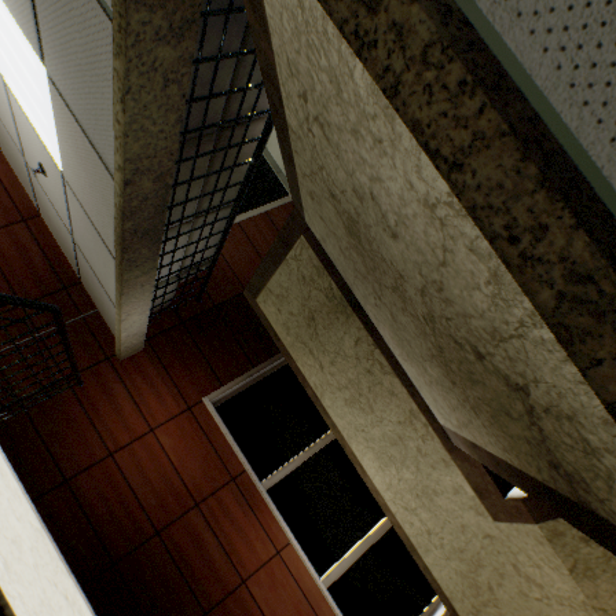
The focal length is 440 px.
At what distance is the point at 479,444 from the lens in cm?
290

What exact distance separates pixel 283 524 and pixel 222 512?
0.75 metres

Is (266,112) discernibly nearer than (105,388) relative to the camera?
Yes

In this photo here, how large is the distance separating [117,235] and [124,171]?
2.33ft

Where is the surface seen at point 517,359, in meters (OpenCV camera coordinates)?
(0.68, 0.18, 1.46)

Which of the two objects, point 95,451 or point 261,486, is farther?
point 261,486

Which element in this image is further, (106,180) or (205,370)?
(205,370)

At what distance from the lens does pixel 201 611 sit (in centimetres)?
441

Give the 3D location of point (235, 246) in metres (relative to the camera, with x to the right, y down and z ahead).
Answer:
(-1.05, -0.85, 6.36)

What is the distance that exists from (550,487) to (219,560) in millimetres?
3980

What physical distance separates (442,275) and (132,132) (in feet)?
4.97

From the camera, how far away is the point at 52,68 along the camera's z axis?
8.76ft

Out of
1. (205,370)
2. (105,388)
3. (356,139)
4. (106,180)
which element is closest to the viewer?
(356,139)

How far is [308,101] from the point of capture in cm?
192

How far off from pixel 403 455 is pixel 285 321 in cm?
212

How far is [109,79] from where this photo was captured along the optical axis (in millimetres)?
2119

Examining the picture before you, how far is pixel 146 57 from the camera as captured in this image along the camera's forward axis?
176 centimetres

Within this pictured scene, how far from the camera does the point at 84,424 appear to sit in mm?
4703

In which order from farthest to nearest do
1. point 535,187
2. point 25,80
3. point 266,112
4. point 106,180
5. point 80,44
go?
point 25,80 → point 266,112 → point 106,180 → point 80,44 → point 535,187

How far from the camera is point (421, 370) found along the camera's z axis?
3.25m

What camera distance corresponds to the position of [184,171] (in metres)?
3.22

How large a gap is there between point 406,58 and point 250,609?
541 centimetres

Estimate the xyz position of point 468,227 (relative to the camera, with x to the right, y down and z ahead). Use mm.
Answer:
(435, -213, 1246)
